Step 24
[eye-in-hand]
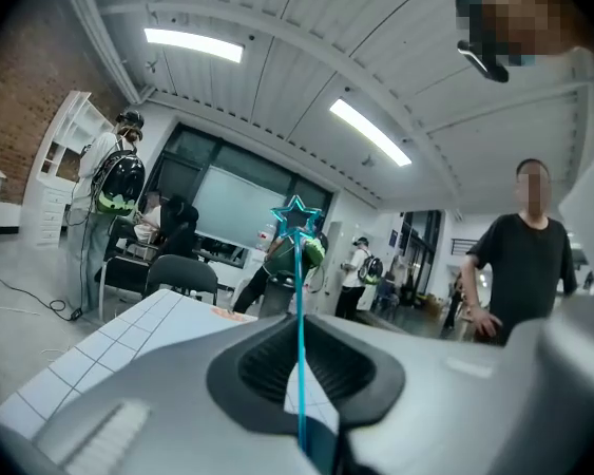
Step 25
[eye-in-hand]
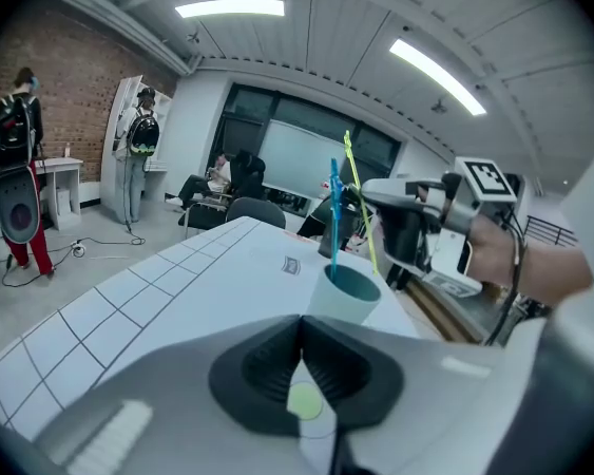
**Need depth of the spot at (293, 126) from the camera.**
The range from the camera to the spot at (293, 126) is 9.0 ft.

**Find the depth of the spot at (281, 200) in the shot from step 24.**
In camera coordinates, the spot at (281, 200) in the shot from step 24 has a depth of 10.7 ft.

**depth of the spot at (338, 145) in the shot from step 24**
The spot at (338, 145) in the shot from step 24 appears at a camera distance of 8.0 ft.

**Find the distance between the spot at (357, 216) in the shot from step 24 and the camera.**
Along the camera's viewing axis, the spot at (357, 216) in the shot from step 24 is 11.6 ft out.

